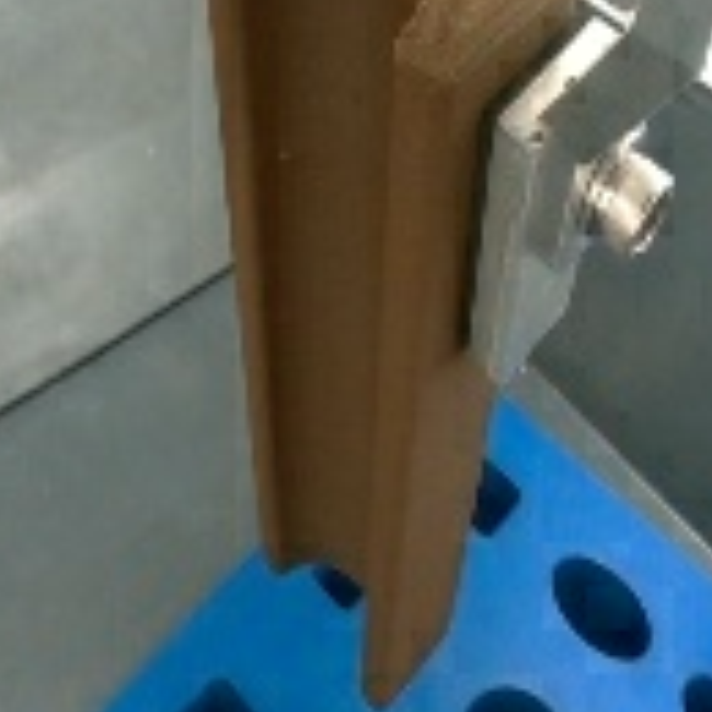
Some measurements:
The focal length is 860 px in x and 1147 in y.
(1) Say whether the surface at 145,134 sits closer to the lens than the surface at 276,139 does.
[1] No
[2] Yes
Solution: [1]
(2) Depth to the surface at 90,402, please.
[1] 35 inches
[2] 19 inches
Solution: [2]
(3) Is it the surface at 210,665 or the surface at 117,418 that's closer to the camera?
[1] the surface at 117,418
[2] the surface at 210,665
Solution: [2]
